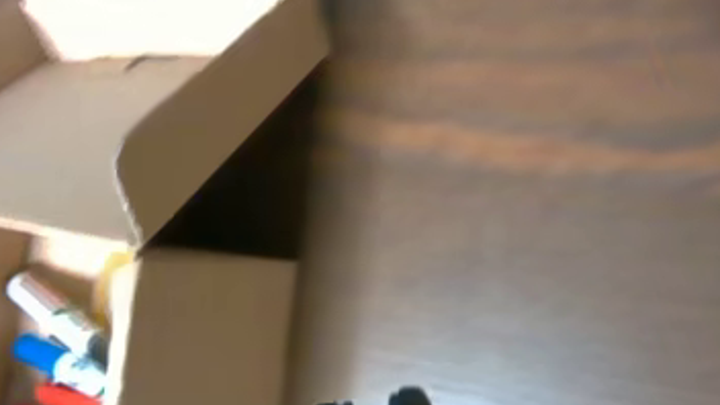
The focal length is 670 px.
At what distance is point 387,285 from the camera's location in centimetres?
28.3

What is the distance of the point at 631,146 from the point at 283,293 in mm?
156

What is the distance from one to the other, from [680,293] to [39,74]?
342mm

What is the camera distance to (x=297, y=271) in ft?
0.996

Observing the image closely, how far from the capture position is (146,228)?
214mm

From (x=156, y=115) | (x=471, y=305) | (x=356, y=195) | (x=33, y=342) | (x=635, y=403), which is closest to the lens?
(x=156, y=115)

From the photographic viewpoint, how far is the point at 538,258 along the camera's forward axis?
0.255 metres

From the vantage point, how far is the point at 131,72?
0.344 metres

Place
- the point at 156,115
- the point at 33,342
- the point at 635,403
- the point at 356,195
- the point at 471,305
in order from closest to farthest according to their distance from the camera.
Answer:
the point at 156,115
the point at 635,403
the point at 471,305
the point at 356,195
the point at 33,342

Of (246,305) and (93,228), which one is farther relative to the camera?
(246,305)

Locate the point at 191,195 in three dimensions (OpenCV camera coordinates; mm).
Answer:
(-59, -2, 234)

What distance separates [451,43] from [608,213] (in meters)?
0.096

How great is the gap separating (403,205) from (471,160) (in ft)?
0.113

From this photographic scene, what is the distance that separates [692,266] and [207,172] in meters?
0.175

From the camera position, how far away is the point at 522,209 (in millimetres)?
260

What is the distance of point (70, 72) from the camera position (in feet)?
1.202

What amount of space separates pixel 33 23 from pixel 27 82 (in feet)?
0.127

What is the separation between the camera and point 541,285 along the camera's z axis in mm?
253

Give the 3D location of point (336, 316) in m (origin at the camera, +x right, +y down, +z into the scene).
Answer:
(-0.010, 0.050, 0.292)

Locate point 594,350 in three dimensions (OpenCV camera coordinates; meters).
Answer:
(0.086, 0.054, 0.242)

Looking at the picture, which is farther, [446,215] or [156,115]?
[446,215]

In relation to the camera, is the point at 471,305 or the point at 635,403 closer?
the point at 635,403

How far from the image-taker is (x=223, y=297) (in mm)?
258
